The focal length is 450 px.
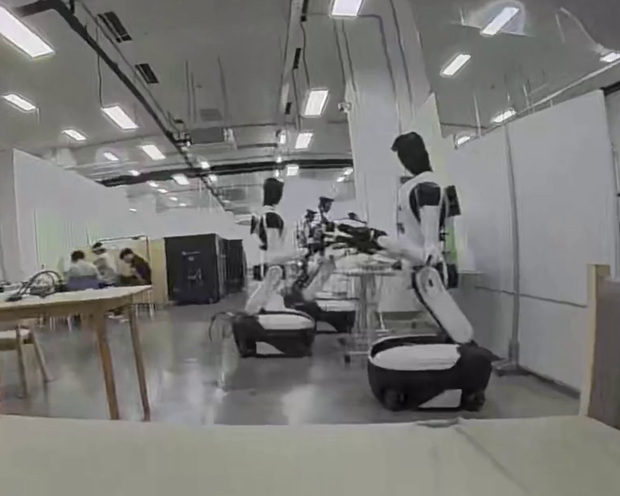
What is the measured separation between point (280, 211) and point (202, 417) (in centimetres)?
218.1

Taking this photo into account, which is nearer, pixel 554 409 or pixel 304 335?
pixel 554 409

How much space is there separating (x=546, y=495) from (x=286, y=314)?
334.0 cm

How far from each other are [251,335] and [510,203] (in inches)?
92.06

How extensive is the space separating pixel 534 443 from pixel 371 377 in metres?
1.763

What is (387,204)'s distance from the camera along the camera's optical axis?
605.3 cm

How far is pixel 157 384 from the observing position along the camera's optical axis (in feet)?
10.079

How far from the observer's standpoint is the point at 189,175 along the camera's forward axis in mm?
8367

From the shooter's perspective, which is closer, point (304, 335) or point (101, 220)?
point (304, 335)

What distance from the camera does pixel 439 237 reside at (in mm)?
2460

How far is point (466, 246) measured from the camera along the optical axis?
360.3 cm

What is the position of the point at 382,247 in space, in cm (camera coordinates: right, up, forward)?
(37.5, 1.3, 237.9)

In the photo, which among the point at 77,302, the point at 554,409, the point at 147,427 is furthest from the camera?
the point at 554,409

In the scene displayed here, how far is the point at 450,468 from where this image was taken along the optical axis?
2.574 ft

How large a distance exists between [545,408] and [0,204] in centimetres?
744.9

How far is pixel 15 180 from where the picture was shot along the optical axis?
6146mm

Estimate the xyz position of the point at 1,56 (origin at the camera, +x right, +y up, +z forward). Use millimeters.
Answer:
(-5002, 3777, 6416)

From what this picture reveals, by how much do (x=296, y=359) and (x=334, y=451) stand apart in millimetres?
3002

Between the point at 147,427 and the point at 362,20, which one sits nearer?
the point at 147,427

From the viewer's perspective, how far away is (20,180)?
629.3cm

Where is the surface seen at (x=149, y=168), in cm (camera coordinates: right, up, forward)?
(-301.6, 162.3, 842.6)

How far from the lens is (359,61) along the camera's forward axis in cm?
615.7

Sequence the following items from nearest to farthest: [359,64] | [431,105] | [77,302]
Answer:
[77,302]
[431,105]
[359,64]
